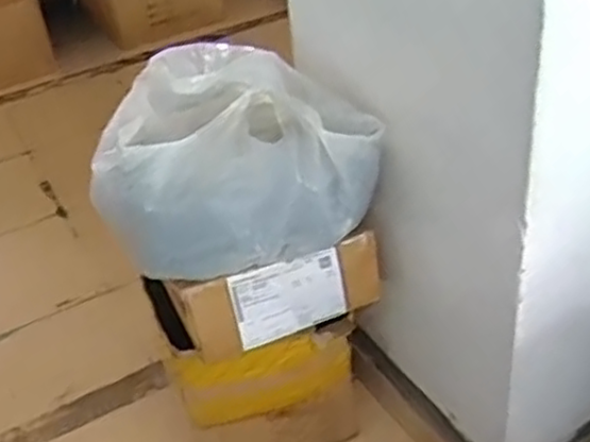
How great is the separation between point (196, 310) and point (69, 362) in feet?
2.427

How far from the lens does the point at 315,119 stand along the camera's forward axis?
128.4 cm

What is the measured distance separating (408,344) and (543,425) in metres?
0.400

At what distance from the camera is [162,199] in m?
1.234

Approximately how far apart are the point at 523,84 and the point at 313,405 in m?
0.868

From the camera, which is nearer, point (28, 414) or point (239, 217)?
point (239, 217)

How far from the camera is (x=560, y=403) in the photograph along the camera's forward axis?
1630 millimetres

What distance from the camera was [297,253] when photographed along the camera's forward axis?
4.288ft

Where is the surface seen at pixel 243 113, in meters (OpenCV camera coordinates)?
(-0.089, -0.188, 1.344)

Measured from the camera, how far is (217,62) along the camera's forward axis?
52.81 inches

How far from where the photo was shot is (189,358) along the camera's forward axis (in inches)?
55.18

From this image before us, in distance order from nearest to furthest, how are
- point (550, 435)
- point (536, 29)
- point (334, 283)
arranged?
point (536, 29)
point (334, 283)
point (550, 435)

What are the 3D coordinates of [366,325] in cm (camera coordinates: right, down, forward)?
(15.6, 23.0, 168.9)

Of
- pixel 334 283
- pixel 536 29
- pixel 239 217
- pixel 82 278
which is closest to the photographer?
pixel 536 29

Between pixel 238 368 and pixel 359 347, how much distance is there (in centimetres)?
40.5

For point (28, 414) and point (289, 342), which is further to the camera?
point (28, 414)

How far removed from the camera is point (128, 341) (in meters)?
1.925

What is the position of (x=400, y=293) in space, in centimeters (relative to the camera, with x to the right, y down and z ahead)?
(19.6, 13.6, 143.5)

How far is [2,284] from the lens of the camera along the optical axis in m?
2.295

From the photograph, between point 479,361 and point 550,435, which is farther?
point 550,435

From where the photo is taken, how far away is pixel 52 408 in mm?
1858

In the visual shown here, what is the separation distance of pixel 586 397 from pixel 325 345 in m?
0.590

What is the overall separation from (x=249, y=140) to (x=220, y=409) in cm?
57.4
